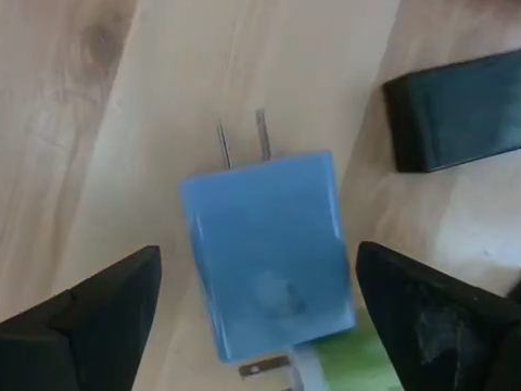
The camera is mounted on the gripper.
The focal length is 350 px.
Prompt: What lateral correction lines the TCP up with the black flat rectangle at pixel (478, 103), in inches? Use signs: + is right.
Response: 2.8

Prompt: How far in the gripper's pointing direction does the black flat rectangle at pixel (478, 103) lie beyond the fingertips, in inches?
Response: 0.9

Prompt: how far the light-blue block at pixel (267, 255) from gripper fingers
Give it in inches.
Response: 0.5

